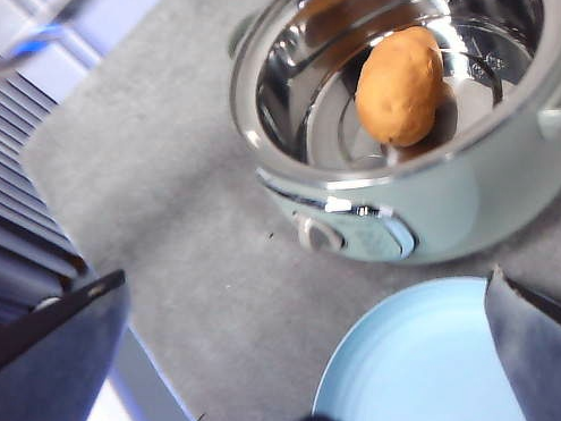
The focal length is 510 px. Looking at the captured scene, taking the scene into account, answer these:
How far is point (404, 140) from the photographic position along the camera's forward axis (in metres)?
0.36

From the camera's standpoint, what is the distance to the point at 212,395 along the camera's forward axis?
427 mm

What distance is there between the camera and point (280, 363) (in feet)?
1.34

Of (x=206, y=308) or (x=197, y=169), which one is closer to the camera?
(x=206, y=308)

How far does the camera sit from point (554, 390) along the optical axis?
0.332 feet

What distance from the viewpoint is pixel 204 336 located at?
0.46 m

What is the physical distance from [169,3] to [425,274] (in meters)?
0.59

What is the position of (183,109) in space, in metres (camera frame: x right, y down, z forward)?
(-0.119, -0.124, 0.627)

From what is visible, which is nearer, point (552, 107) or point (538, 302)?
point (538, 302)

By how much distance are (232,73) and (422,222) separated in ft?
0.61

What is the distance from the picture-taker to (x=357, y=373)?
1.202 feet

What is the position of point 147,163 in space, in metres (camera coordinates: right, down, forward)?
(-0.156, -0.055, 0.610)

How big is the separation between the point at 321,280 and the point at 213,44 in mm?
382

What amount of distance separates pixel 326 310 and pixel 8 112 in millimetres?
1249

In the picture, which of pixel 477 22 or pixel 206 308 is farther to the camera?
pixel 206 308

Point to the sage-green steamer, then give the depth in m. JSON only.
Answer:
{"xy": [436, 200], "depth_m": 0.293}

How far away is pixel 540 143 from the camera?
285 millimetres

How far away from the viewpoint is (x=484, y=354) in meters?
0.34
